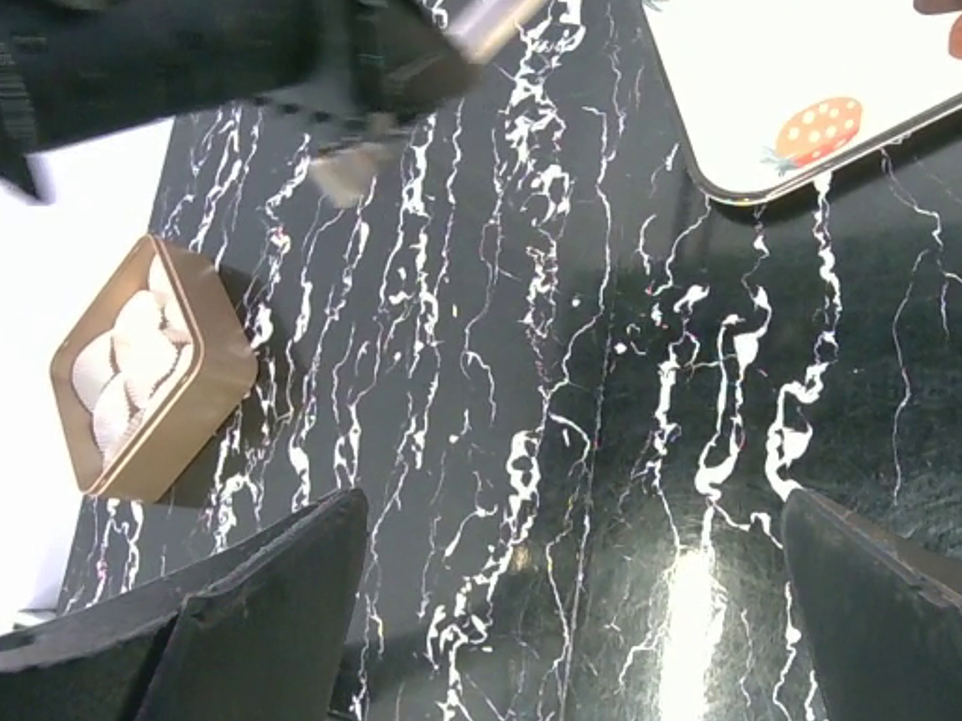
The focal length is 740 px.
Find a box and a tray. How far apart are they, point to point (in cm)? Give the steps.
Box: at (218, 381), depth ≈ 60.7 cm
Tray: at (803, 62), depth ≈ 43.1 cm
Offset across the image ≈ 47.0 cm
Depth offset = 60.7 - 43.1 = 17.6 cm
Distance = √(offset across the image² + depth offset²) = √(47.0² + 17.6²) = 50.2 cm
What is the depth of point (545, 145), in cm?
52.4
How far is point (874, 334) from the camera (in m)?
0.380
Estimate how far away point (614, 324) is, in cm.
46.2
